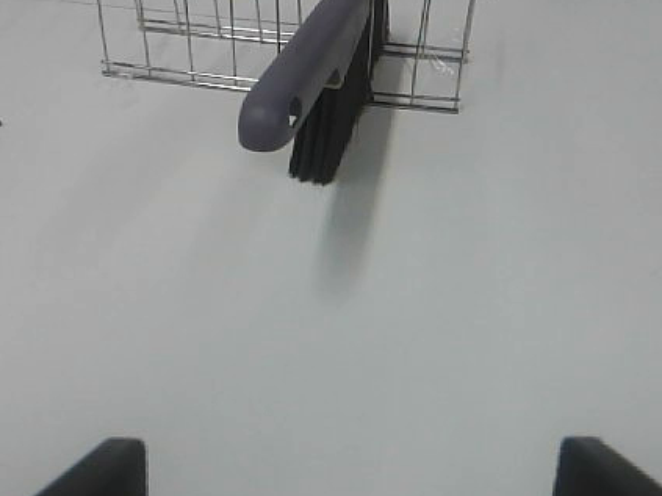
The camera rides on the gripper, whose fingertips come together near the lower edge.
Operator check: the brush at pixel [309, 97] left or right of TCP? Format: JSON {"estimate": "left"}
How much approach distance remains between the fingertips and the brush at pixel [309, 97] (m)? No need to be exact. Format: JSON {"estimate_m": 0.34}
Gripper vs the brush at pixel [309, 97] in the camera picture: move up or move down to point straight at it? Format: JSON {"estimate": "up"}
